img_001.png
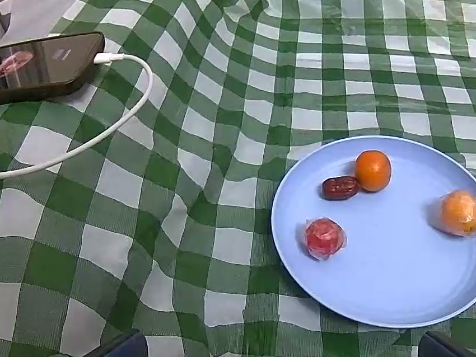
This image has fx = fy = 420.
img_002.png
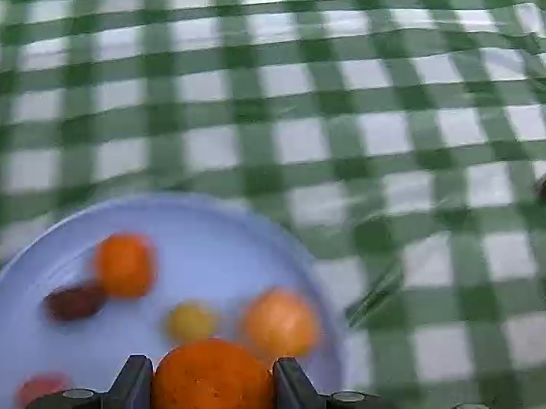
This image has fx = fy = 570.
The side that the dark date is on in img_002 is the left.
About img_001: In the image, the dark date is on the right.
